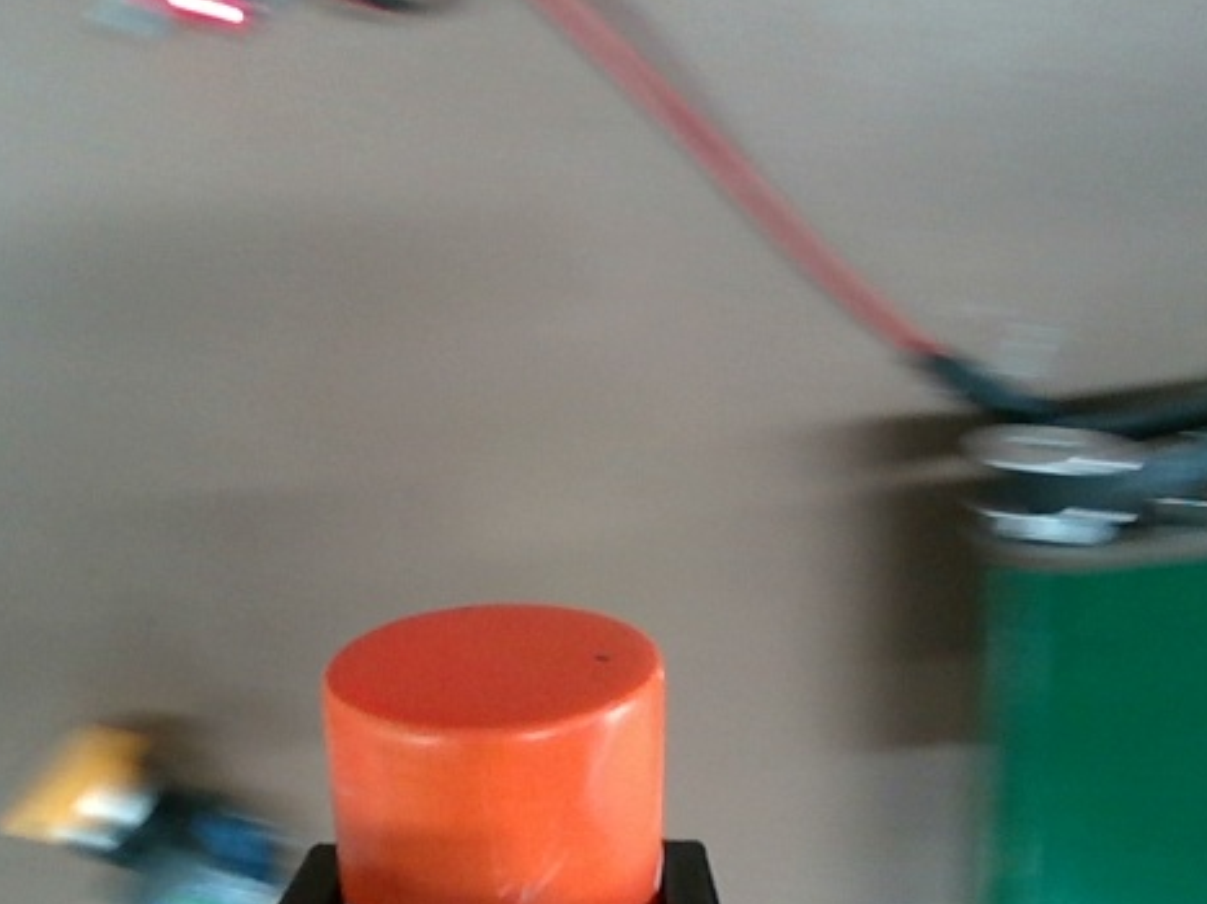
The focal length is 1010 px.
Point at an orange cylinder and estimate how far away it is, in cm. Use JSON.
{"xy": [492, 727], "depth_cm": 12.0}
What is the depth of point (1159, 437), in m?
0.24
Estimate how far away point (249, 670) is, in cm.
31.1
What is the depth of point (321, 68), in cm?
24.5
